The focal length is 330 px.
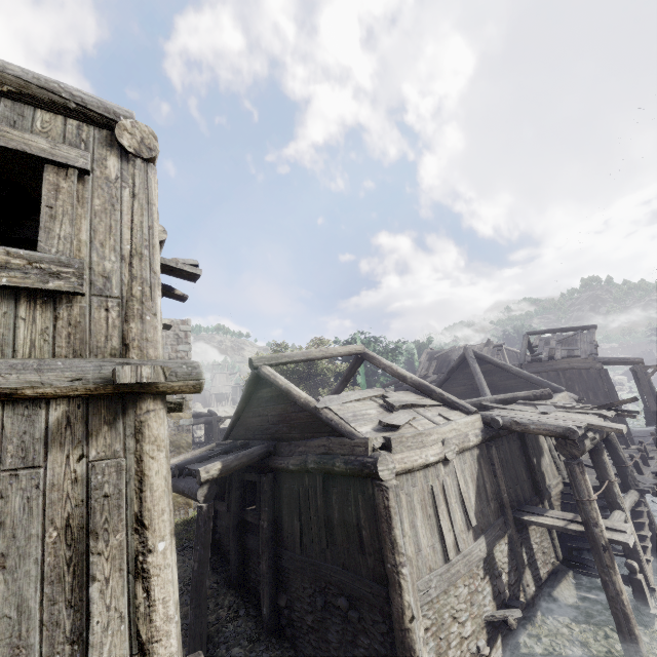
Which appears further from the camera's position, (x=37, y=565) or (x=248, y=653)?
(x=248, y=653)

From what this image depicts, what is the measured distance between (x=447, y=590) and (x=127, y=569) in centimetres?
750

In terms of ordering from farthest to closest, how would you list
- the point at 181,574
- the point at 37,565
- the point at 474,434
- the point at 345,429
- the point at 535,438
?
1. the point at 535,438
2. the point at 181,574
3. the point at 474,434
4. the point at 345,429
5. the point at 37,565

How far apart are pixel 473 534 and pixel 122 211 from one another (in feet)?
33.0

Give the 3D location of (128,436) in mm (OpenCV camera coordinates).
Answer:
(-1625, 882, 2674)

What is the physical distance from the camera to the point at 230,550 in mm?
11086

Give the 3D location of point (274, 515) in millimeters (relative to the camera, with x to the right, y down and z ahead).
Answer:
(-1629, 5663, 9930)

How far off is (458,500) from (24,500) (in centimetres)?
891

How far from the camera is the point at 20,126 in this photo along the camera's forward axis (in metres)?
2.96

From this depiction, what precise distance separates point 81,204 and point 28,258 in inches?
28.1

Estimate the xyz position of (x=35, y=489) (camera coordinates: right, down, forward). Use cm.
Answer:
(-204, 112, 229)

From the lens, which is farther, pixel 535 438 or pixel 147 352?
pixel 535 438

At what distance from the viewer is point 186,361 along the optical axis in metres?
3.05

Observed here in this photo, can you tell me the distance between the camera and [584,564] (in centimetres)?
1027

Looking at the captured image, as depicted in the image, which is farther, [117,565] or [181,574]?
[181,574]

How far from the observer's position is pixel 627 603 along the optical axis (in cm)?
764

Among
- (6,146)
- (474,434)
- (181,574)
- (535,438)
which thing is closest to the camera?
(6,146)

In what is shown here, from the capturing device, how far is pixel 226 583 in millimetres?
10914

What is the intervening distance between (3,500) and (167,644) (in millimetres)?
1554

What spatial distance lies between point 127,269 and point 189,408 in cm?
1716

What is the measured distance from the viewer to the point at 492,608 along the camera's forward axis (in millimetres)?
8000

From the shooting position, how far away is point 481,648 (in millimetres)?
7320

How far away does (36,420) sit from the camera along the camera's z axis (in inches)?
94.3
